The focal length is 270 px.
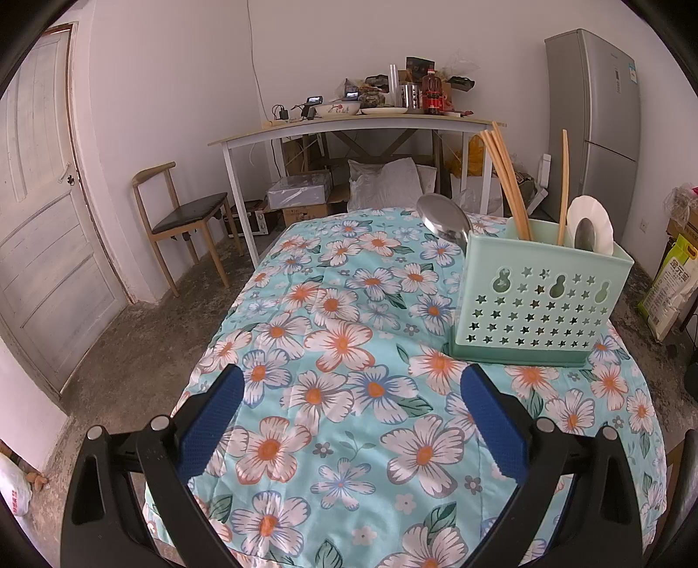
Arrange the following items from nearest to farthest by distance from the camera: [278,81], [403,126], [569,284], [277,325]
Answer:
1. [569,284]
2. [277,325]
3. [403,126]
4. [278,81]

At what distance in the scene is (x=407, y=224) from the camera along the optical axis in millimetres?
471

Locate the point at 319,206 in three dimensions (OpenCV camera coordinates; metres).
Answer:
(-0.139, -0.420, 1.228)

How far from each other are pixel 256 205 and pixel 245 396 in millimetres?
1708

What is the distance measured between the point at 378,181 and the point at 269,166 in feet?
3.88

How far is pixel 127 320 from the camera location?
1123mm

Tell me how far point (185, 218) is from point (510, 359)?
4.258ft

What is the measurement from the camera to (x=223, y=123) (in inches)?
58.75

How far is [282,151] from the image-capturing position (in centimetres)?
150.0

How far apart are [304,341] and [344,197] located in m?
1.15

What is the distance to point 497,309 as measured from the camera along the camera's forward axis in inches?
8.58

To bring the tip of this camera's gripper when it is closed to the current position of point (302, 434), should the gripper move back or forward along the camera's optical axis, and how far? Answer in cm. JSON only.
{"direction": "forward", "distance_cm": 7.9}

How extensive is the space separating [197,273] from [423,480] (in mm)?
1567

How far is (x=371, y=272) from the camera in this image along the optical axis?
37.1cm

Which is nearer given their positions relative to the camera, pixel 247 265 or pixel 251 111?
pixel 247 265

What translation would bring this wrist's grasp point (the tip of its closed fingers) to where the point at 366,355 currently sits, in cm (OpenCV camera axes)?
(1.9, 2.8, 14.2)

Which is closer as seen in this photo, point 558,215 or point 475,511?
point 475,511

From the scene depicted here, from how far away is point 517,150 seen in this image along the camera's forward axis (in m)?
1.55

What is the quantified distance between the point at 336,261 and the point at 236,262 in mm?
1241

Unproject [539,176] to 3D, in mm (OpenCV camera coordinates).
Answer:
(1484, -917, 1550)

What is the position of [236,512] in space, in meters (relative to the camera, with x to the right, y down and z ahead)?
(-0.091, 0.177, 0.151)

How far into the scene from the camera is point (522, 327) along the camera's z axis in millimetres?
220

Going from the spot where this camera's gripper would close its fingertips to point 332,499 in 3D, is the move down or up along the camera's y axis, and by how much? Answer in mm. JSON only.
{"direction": "down", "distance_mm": 120}

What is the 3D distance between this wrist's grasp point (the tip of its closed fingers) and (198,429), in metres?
0.08

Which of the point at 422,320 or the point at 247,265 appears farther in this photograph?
the point at 247,265

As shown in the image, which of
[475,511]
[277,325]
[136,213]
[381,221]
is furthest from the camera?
[136,213]

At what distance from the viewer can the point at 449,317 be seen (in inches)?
12.28
